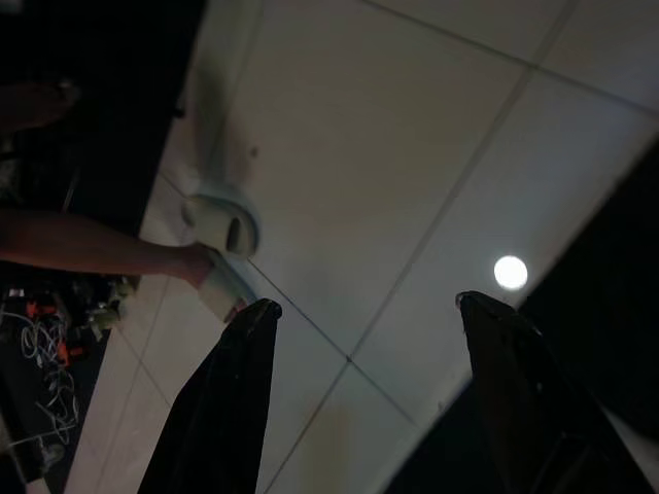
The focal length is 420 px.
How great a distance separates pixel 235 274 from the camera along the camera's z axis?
46.05 inches

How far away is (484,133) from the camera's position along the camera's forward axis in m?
0.747

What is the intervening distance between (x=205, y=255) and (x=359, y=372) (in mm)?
556

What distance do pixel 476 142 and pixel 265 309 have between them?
734 mm

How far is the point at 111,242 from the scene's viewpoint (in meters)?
1.069

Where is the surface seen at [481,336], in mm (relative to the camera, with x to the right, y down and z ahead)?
(35, 21, 99)

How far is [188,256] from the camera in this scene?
3.845 feet

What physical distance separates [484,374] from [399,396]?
0.854 m

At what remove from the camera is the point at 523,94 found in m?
0.708

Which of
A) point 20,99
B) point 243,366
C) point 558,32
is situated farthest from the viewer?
point 20,99

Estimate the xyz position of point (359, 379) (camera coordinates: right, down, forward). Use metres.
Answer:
(0.059, 0.297, 0.948)

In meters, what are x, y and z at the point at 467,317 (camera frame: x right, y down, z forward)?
(0.036, 0.019, 0.112)

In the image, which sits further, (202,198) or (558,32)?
(202,198)

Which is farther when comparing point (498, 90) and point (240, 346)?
point (498, 90)

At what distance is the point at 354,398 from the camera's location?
3.153 feet

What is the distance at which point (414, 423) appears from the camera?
34.35 inches

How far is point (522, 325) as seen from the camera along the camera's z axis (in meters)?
0.089

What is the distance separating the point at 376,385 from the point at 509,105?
624 millimetres

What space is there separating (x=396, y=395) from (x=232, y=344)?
87.2 cm

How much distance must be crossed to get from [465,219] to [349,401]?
499 millimetres

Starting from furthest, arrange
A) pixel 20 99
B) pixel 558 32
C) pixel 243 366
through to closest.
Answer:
pixel 20 99 → pixel 558 32 → pixel 243 366

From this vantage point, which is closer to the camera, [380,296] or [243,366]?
[243,366]

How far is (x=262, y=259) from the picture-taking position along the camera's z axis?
109.1cm
